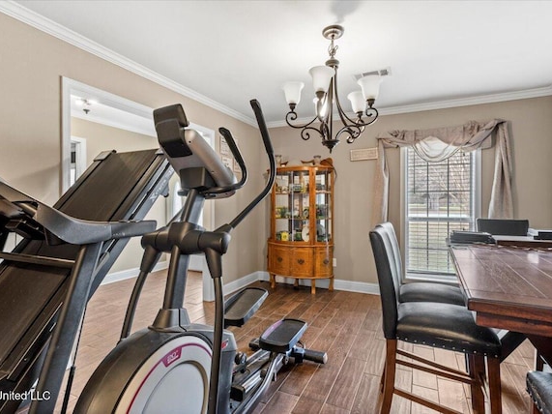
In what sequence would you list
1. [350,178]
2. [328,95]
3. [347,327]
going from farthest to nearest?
[350,178]
[347,327]
[328,95]

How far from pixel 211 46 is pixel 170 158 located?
1.76 m

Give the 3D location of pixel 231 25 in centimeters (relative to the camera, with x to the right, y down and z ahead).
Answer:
(-32, -129, 212)

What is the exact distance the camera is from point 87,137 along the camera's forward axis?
431 centimetres

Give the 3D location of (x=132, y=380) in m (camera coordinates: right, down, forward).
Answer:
(-0.45, 0.55, 0.93)

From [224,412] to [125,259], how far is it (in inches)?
164

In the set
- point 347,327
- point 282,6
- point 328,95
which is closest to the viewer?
point 282,6

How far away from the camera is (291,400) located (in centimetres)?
187

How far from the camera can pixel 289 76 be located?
9.77 feet

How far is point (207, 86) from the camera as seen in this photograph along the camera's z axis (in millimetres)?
3234

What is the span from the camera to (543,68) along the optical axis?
279 cm

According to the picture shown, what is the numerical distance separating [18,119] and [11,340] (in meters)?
1.44

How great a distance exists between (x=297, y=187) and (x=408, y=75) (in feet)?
6.37

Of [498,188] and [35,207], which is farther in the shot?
[498,188]

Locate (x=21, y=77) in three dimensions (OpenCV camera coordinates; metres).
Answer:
(-1.67, -0.85, 1.95)

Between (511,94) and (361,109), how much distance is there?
7.50ft

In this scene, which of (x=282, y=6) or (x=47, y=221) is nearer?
(x=47, y=221)

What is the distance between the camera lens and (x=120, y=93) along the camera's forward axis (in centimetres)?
259

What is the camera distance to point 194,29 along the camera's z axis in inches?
85.4

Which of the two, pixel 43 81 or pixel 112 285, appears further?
pixel 112 285

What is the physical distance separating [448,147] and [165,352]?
3791mm

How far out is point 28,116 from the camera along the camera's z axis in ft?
6.53

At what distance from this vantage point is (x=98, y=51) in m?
2.39
